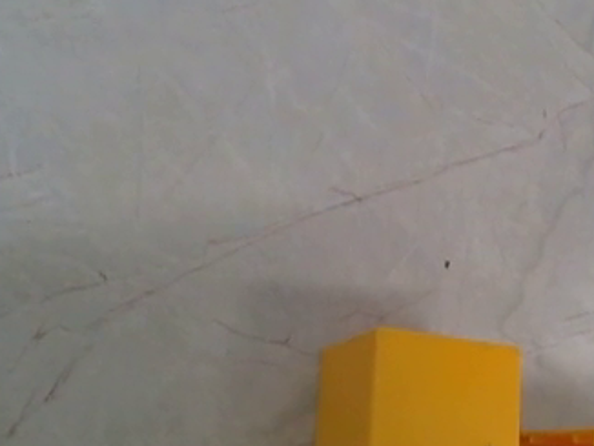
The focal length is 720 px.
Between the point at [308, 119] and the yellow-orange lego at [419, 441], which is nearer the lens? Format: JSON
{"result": "yellow-orange lego at [419, 441]"}
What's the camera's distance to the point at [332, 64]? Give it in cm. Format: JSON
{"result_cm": 18.1}
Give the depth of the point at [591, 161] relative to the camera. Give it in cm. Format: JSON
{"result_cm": 19.9}
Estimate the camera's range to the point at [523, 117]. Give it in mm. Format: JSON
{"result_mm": 195}
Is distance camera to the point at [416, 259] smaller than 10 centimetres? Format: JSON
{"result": false}
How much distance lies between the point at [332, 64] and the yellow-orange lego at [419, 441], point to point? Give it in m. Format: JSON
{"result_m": 0.097}
